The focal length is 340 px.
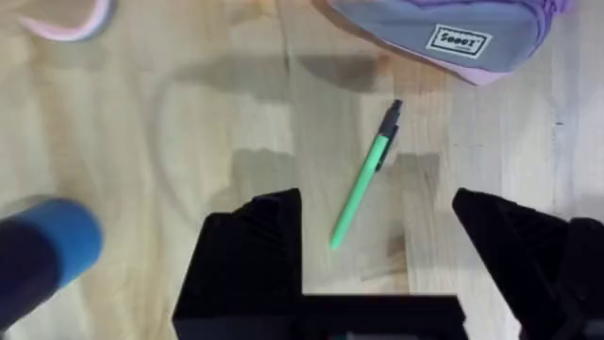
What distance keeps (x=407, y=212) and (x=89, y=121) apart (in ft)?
1.00

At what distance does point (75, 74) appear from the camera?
1.004 feet

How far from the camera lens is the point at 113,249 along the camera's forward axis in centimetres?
33.2

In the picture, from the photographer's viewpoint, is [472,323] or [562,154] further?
[472,323]

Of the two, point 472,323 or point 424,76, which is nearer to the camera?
point 424,76

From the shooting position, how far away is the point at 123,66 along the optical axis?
304 millimetres

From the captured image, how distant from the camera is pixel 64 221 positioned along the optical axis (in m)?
0.29

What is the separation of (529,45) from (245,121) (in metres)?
0.22

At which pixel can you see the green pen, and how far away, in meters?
(363, 179), 0.309 meters

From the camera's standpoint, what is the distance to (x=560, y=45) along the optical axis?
295mm

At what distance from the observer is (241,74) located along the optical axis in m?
0.30

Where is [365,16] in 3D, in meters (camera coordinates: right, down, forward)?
(0.047, -0.110, 0.241)

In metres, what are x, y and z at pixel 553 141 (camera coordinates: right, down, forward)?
(0.229, -0.029, 0.309)

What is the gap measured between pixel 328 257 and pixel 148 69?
23.8 cm

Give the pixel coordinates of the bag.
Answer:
(444, 33)

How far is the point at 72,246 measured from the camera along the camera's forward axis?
289 millimetres

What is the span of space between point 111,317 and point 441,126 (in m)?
0.37

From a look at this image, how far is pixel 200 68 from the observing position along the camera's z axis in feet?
0.99

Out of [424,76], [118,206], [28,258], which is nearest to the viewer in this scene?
[28,258]
